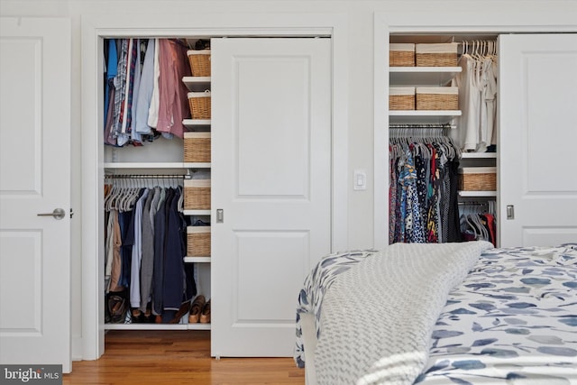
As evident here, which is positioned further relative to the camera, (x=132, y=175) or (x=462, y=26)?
(x=132, y=175)

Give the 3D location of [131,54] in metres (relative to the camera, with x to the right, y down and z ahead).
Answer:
(-1.01, -0.88, 3.04)

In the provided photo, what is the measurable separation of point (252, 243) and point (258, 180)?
1.24 ft

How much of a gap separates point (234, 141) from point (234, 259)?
0.70m

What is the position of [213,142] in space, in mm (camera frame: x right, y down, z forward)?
(-447, -294, 2820)

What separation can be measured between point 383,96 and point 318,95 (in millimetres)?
378

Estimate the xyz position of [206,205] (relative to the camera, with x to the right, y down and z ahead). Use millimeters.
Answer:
(-525, 80, 3023)

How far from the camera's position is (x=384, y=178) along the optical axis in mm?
2793

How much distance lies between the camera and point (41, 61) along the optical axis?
2637 mm

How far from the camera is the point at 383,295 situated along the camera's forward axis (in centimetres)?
109

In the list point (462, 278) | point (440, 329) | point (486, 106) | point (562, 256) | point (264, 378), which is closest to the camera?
point (440, 329)

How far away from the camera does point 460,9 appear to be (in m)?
2.75

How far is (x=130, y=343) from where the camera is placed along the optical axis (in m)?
3.15

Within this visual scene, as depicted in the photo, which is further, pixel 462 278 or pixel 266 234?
pixel 266 234

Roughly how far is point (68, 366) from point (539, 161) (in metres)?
2.91

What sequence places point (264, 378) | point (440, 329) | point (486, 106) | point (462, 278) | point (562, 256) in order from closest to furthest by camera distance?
point (440, 329)
point (462, 278)
point (562, 256)
point (264, 378)
point (486, 106)

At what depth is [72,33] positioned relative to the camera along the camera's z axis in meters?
2.80

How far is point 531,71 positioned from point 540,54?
110 millimetres

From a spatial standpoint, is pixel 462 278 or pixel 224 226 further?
pixel 224 226

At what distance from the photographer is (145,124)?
10.0 feet

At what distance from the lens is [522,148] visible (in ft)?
9.19

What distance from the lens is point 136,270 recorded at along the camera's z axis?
10.3 feet

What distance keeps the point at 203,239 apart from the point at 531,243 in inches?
78.7
